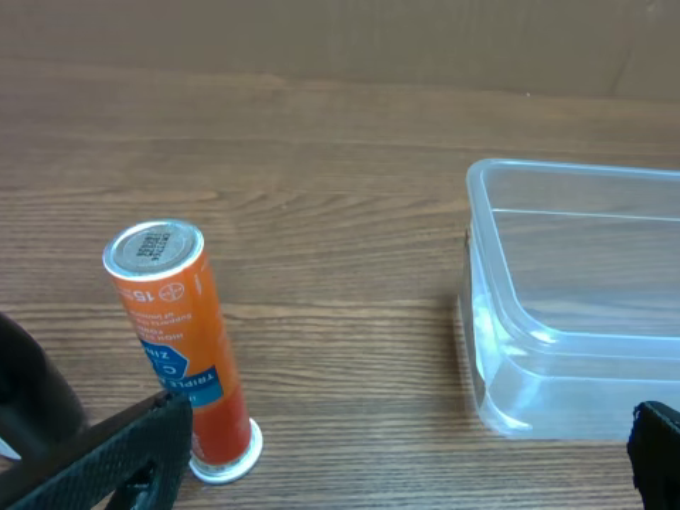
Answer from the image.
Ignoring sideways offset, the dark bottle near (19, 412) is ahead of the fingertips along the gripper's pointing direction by 6.1 cm.
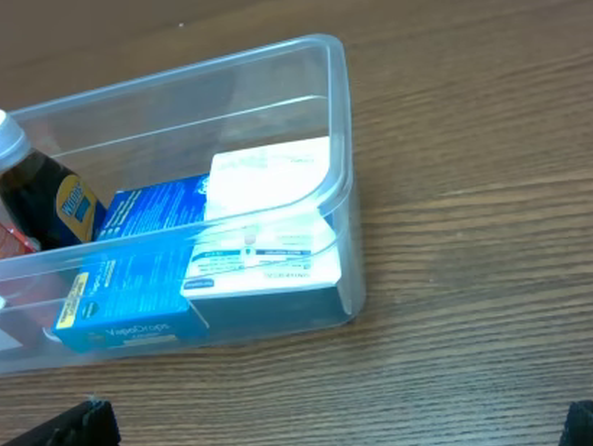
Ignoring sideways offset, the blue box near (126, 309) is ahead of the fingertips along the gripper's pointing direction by 13.9 cm.
